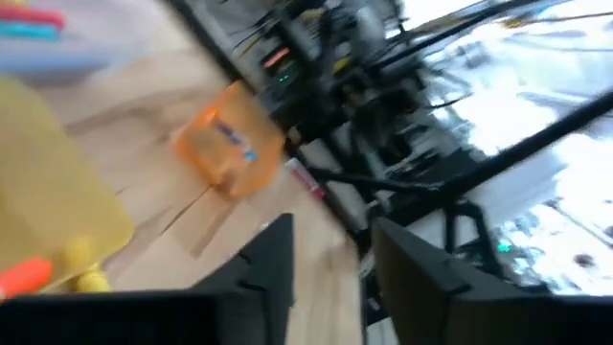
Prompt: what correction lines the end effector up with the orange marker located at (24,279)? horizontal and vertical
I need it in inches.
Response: You'd go 7.0 inches left and 2.5 inches down.

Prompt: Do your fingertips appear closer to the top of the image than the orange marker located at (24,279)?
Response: Yes.

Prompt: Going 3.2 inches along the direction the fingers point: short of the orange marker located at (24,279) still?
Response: no

